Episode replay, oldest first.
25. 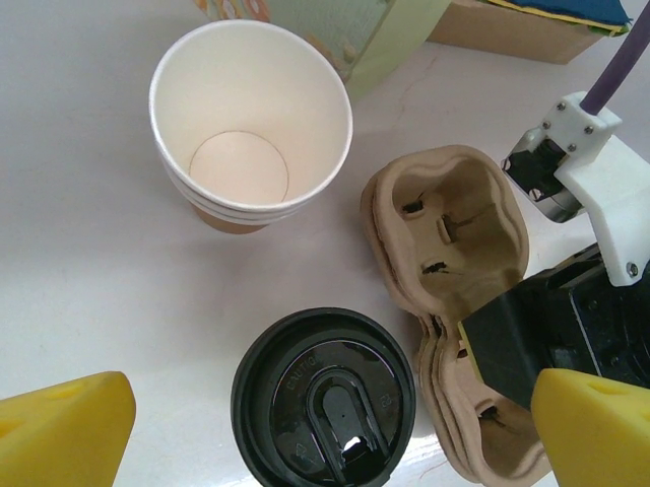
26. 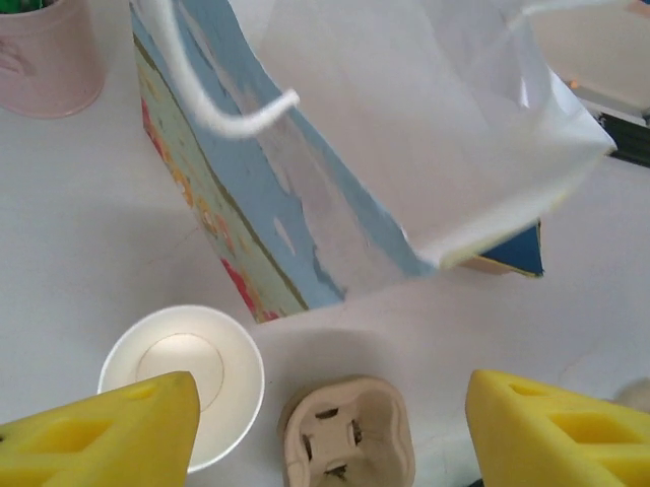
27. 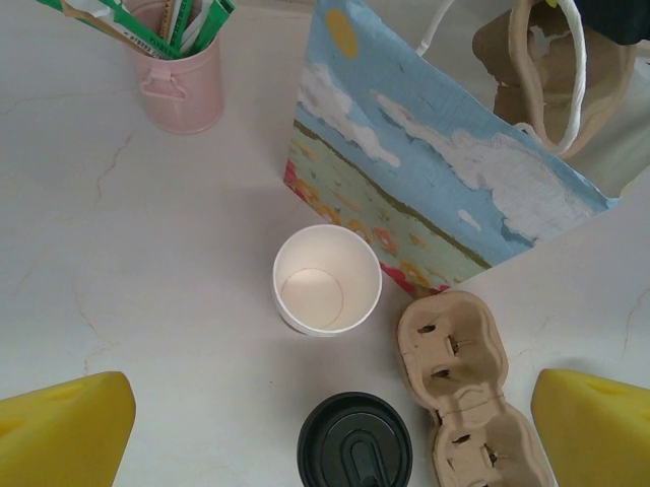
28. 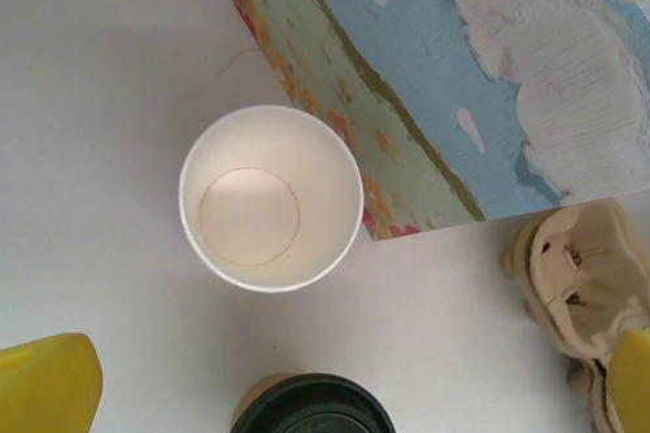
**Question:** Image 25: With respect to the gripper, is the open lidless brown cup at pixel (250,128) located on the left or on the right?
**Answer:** left

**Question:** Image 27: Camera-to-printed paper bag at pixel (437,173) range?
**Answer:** 269 millimeters

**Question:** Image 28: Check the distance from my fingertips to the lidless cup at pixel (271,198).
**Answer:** 238 millimeters

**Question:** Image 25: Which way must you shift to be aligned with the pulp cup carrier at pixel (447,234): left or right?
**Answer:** right

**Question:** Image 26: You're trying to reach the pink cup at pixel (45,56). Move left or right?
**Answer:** left

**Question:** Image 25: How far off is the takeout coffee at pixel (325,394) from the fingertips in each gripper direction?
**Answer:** left: 2 millimeters / down: 61 millimeters / forward: 57 millimeters

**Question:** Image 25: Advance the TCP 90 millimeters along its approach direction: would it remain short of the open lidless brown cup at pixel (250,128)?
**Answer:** yep

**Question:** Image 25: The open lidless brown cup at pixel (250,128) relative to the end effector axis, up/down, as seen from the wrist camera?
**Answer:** up: 28 millimeters

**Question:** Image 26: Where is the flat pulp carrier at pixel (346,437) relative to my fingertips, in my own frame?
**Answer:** right: 14 millimeters / down: 223 millimeters / forward: 163 millimeters

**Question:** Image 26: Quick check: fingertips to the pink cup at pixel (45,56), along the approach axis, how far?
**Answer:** 232 millimeters

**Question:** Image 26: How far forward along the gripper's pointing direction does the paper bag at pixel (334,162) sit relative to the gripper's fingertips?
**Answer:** 54 millimeters

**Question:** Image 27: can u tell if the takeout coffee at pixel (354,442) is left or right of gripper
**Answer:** right

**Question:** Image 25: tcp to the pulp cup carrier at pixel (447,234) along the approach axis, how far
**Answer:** 201 millimeters

